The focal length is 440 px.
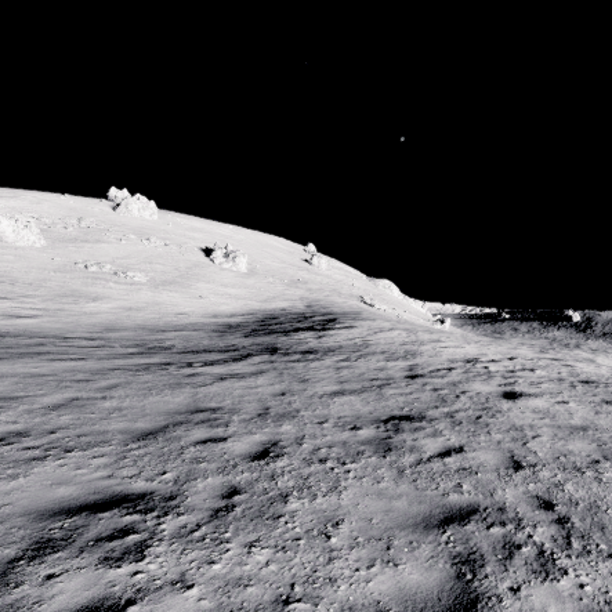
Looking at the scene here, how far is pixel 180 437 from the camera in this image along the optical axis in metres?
7.87

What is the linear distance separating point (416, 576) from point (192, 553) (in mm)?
2166

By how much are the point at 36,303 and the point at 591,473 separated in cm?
3296

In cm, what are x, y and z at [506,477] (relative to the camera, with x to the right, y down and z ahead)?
(304, 258, 658)

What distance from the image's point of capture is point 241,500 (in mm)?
5654

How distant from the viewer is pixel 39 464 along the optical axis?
652cm

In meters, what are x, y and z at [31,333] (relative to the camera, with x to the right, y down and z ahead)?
(-11.65, 1.14, 20.08)

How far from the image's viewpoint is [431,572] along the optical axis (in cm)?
431

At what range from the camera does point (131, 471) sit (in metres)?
6.38

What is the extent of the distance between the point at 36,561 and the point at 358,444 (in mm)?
4866

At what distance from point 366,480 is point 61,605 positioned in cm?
381

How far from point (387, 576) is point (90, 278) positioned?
138 ft

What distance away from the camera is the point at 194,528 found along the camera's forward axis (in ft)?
16.4

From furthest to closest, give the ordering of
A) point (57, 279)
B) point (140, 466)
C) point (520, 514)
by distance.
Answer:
point (57, 279) > point (140, 466) > point (520, 514)

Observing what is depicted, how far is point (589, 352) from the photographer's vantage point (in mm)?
62438

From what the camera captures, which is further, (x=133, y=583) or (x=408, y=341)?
(x=408, y=341)

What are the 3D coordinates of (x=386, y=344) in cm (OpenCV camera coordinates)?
(404, 190, 2170)

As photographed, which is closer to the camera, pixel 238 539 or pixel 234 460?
pixel 238 539

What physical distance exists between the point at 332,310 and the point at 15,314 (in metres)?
26.8

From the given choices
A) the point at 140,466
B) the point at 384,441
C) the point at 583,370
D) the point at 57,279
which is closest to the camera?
the point at 140,466

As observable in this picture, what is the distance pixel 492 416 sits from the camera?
9.93 metres

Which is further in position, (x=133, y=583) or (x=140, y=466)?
(x=140, y=466)

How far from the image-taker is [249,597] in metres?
3.94
